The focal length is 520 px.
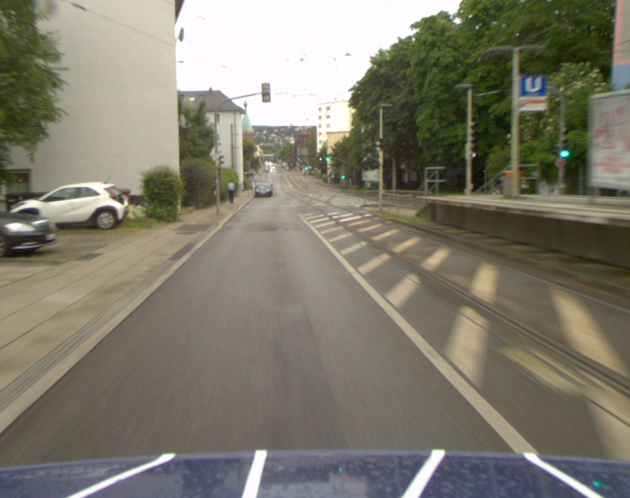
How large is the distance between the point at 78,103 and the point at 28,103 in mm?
5110

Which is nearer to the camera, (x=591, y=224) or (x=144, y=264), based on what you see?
(x=591, y=224)

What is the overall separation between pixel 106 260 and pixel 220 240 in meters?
4.36

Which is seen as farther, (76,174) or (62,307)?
(76,174)

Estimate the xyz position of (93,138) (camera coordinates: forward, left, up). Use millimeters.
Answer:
(22819, 10339, 5067)

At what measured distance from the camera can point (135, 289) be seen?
8177mm

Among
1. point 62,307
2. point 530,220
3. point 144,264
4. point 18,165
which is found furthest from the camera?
point 18,165

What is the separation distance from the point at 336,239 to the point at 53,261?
607cm

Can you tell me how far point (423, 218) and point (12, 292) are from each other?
11.1 m

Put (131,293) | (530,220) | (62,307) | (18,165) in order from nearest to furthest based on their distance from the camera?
1. (62,307)
2. (131,293)
3. (530,220)
4. (18,165)

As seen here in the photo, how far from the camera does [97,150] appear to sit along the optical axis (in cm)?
2299

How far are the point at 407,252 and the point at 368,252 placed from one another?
0.71 metres

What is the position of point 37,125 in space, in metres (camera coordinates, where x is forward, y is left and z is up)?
(18.46, 10.60, 4.64)

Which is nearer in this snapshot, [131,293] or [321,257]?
[131,293]

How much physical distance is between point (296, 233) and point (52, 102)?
12.6m

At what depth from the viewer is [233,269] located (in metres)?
9.99

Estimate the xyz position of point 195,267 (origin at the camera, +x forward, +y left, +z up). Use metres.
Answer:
(10.36, 2.47, -0.35)

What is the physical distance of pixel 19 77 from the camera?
16.9 m

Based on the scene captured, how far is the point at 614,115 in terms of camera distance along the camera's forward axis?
34.6 feet

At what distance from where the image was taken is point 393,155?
2596 inches

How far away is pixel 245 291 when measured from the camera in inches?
316

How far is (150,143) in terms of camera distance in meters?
23.7

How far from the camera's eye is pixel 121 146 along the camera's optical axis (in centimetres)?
2326
